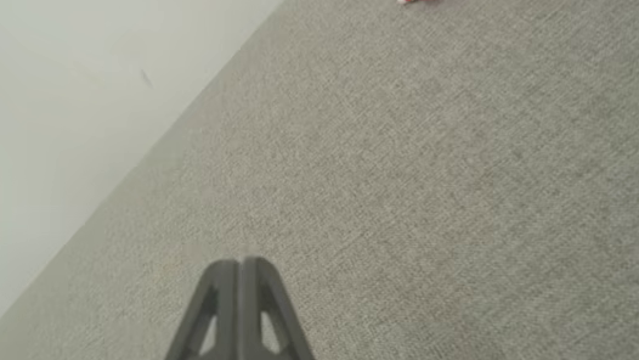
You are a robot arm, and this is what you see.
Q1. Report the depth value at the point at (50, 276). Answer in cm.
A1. ~41.3 centimetres

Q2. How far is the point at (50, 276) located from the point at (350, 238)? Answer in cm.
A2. ~29.0 centimetres

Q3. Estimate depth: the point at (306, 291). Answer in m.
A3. ~0.214 metres

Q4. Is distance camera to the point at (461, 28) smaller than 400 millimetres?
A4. yes

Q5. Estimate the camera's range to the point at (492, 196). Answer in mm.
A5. ~186 millimetres

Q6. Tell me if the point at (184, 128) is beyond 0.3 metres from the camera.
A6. yes

